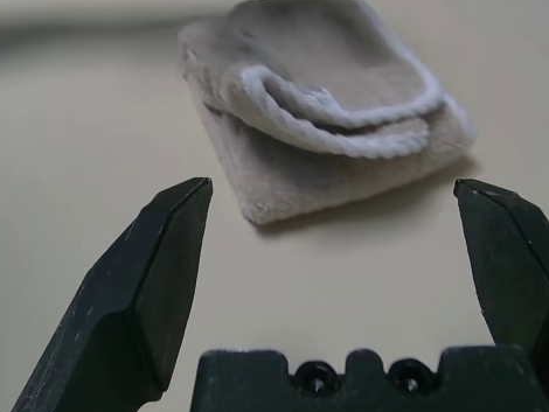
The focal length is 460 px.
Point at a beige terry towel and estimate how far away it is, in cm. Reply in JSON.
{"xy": [325, 116], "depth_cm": 22.3}
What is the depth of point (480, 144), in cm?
28.0
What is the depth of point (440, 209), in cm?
23.6
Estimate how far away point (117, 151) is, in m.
0.252
